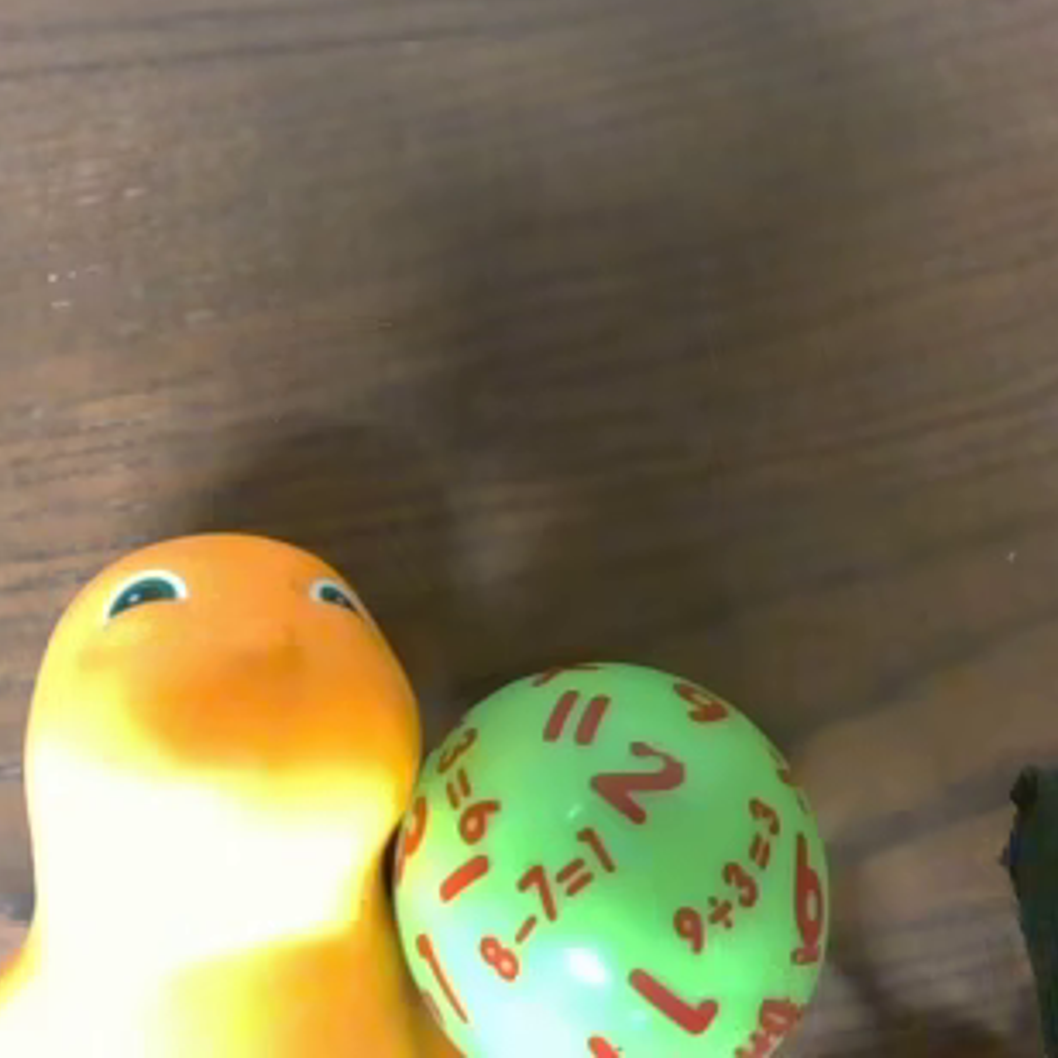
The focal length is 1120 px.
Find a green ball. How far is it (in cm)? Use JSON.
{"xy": [613, 898], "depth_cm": 14.4}
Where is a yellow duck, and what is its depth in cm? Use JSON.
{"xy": [224, 716], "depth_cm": 15.3}
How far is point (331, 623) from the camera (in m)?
0.166
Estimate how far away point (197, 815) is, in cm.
15.1
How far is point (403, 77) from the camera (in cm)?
24.8
